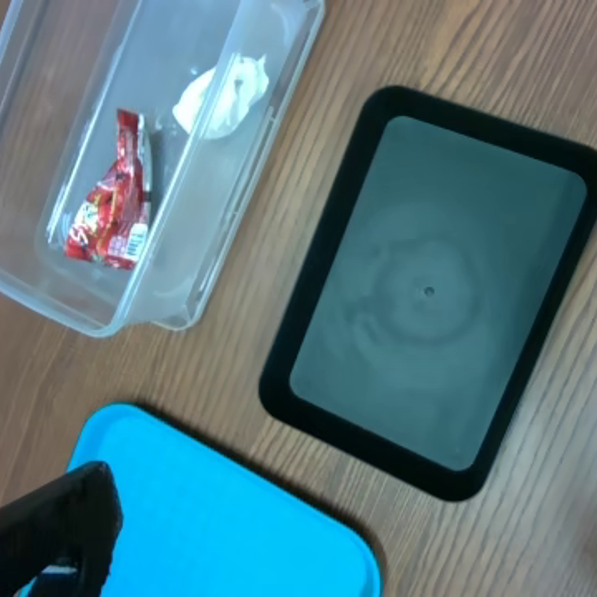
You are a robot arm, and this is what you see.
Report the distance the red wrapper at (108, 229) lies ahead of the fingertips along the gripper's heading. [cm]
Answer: 36.5
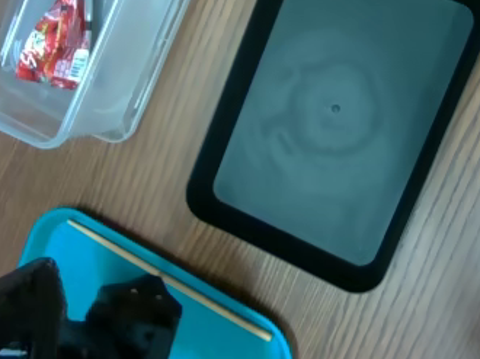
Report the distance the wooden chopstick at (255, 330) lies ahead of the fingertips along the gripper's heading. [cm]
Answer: 24.6
